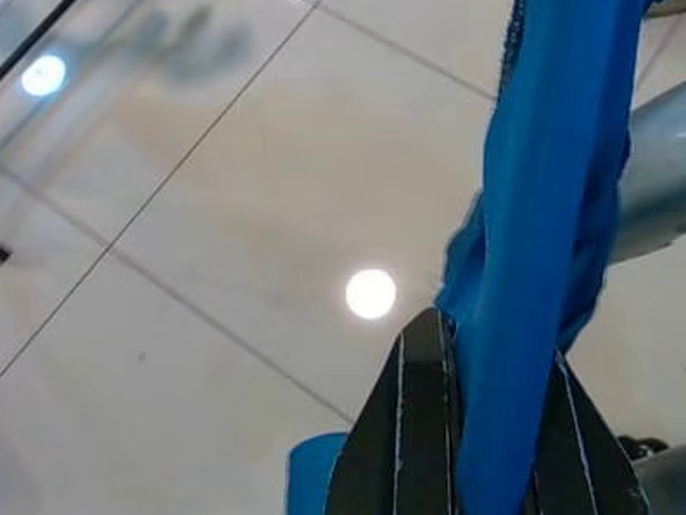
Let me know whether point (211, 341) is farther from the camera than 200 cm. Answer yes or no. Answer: no
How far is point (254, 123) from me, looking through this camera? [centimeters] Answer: 111.0 cm
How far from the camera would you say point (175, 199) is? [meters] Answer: 1.079 m
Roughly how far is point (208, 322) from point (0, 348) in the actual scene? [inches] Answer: 11.4 in
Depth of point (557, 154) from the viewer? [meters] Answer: 0.068 m
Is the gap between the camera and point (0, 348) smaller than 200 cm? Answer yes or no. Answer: yes
